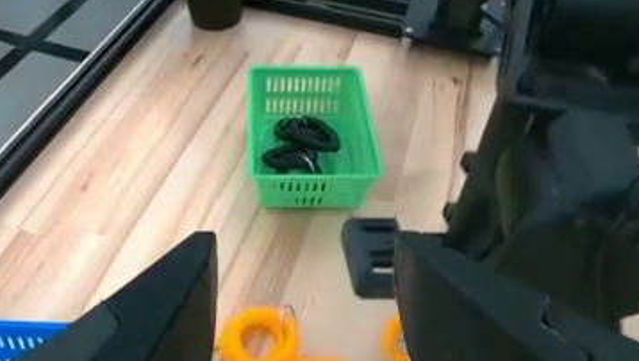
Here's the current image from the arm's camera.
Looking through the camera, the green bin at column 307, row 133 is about 58 centimetres away.
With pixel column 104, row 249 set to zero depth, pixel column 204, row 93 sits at 15 centimetres.
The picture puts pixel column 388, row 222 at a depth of 38 centimetres.
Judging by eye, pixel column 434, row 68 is 70 centimetres from the camera.
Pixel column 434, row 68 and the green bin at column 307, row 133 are 21 centimetres apart.
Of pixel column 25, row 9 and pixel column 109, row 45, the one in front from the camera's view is pixel column 109, row 45.
